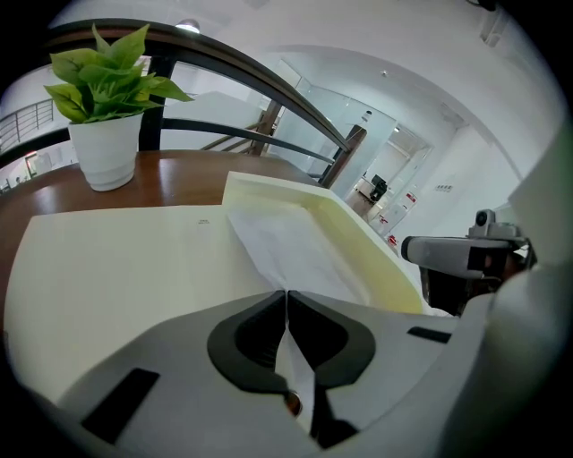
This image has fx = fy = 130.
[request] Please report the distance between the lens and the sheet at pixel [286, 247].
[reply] 18.3 cm
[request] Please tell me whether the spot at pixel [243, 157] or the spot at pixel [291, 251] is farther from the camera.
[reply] The spot at pixel [243, 157]
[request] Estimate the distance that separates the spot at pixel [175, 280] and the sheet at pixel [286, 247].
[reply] 13.4 cm
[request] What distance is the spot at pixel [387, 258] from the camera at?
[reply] 17.9 cm
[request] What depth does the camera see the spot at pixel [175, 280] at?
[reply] 9.4 cm
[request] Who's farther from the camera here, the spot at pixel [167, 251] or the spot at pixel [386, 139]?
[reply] The spot at pixel [386, 139]
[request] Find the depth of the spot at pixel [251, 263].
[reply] 14.4 cm
